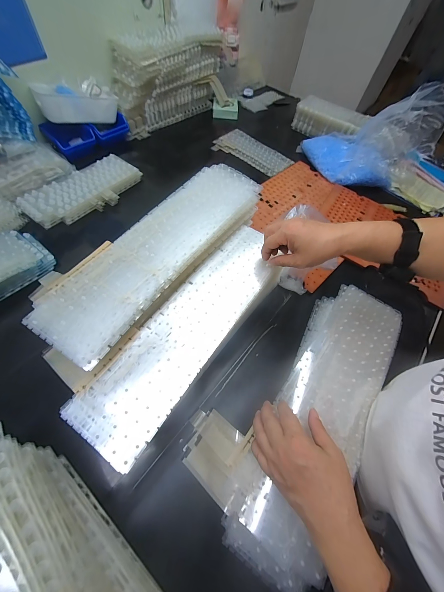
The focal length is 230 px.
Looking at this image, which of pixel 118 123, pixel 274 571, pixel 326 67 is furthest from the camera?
pixel 326 67

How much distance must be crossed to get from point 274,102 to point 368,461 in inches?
51.48

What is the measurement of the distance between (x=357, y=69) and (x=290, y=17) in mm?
666

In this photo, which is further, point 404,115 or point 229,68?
point 229,68

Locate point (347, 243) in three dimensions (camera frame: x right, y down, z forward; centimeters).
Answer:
(18.3, -7.6, 32.9)

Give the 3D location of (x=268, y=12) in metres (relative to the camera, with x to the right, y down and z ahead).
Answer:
(0.200, -1.228, 0.980)

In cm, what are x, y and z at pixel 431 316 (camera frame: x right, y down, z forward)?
(52.2, 5.0, 56.5)

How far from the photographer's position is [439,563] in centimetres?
20.7

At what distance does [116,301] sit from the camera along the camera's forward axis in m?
0.306

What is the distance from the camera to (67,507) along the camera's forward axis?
29.7 cm

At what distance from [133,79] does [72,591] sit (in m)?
1.067

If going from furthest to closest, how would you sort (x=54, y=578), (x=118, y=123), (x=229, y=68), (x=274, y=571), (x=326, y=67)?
(x=326, y=67)
(x=229, y=68)
(x=118, y=123)
(x=274, y=571)
(x=54, y=578)

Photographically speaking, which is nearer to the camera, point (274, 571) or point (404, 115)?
point (274, 571)

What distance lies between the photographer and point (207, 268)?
405 mm

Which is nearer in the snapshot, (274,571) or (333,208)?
(274,571)

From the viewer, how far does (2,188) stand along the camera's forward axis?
0.561 metres

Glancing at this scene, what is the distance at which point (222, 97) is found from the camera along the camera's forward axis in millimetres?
897

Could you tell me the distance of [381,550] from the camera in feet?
0.756

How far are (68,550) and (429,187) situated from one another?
1211 millimetres

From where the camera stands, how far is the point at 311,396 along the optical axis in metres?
0.351

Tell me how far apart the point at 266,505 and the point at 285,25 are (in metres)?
1.779

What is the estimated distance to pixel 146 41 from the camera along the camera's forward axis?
678 mm

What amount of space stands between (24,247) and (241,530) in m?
0.650
